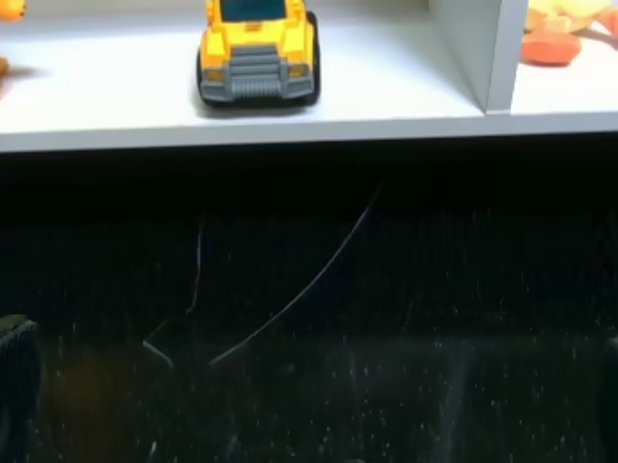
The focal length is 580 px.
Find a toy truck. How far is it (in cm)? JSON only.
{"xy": [258, 58], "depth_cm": 27.4}
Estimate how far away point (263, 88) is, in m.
0.277
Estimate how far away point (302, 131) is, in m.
0.292
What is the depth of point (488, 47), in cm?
28.3
